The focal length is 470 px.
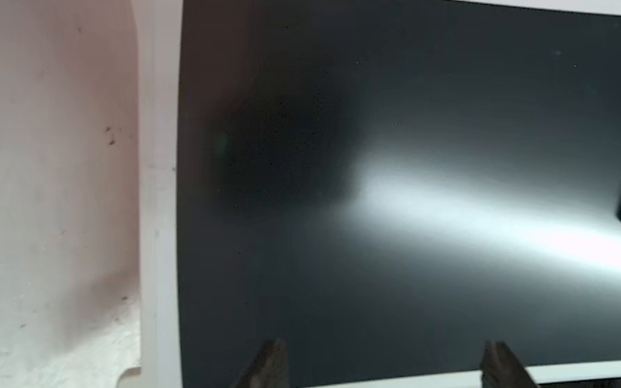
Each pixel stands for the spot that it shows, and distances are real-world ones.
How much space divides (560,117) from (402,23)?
0.235ft

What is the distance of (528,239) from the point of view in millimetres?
181

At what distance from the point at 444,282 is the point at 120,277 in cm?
13.2

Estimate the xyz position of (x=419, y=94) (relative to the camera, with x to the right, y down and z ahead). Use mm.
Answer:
(39, -33, 160)

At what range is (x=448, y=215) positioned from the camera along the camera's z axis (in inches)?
6.85

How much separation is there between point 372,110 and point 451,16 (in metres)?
0.04

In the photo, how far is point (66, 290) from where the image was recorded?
0.20 m

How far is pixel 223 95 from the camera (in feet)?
0.49

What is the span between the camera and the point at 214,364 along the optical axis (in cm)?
17.9

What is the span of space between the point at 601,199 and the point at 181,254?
0.16 metres

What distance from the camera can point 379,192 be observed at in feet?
0.55

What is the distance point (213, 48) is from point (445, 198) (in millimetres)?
95

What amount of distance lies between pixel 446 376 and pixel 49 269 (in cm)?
15.6

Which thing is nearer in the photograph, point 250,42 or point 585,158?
point 250,42

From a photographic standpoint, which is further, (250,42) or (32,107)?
(32,107)

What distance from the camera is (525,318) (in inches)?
7.57

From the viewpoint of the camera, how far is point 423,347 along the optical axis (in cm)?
19.1

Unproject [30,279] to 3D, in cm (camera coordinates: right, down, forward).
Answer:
(-9.8, 2.6, 19.3)

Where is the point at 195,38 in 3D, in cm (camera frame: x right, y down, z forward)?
(-3.4, -4.5, 14.3)

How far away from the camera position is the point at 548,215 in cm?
17.9
